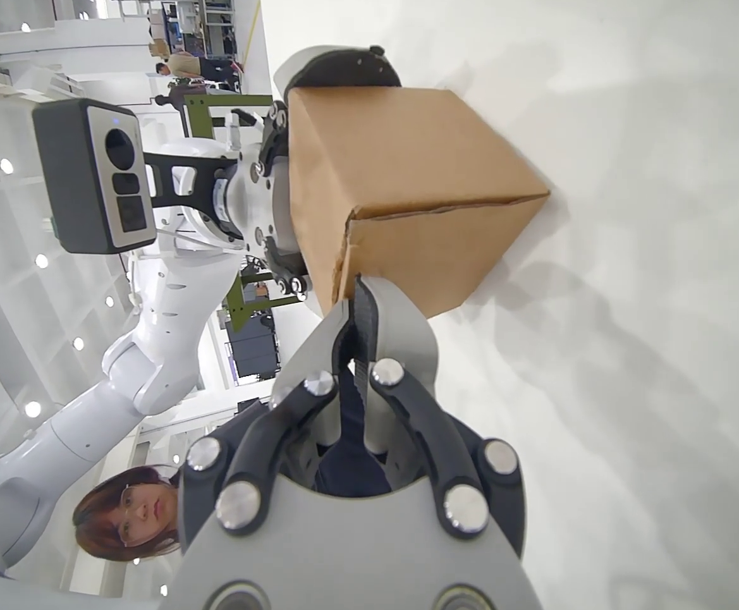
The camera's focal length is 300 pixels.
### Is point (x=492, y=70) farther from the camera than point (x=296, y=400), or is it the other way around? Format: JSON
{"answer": "point (x=492, y=70)"}

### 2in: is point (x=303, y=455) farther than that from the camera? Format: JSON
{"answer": true}

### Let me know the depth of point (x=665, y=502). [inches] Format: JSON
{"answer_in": 3.7}

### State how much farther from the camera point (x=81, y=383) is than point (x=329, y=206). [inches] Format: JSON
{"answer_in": 172.2}

